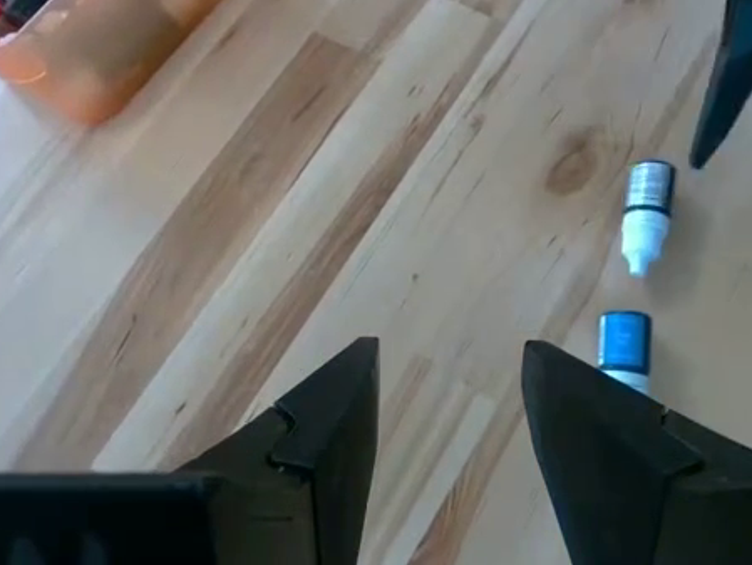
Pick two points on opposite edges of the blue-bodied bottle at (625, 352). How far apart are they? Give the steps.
Physical span ~ 1.9 cm
Endpoints: (598, 352), (650, 352)
Span in the image = 650 - 598 = 52 px
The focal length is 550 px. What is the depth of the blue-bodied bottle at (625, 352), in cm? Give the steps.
Depth = focal length * physical span / span in the image = 550 * 1.9 / 52 = 20.1 cm
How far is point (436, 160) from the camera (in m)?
0.257
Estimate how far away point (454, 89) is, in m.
0.268
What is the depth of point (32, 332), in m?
0.249
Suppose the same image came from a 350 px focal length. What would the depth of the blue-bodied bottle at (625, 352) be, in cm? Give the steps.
Depth = focal length * physical span / span in the image = 350 * 1.9 / 52 = 12.8 cm
